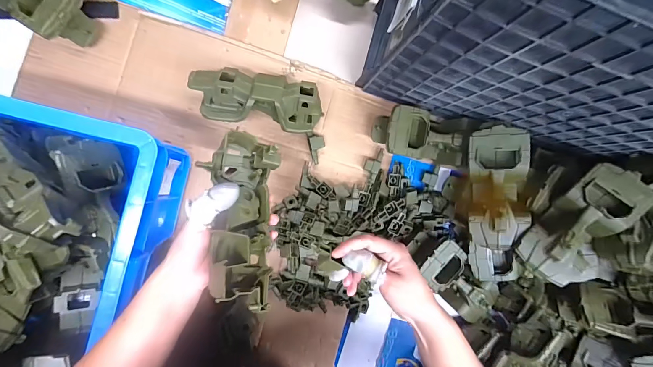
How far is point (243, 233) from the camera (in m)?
0.295
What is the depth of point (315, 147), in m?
0.497
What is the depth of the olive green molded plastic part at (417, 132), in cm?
50.3
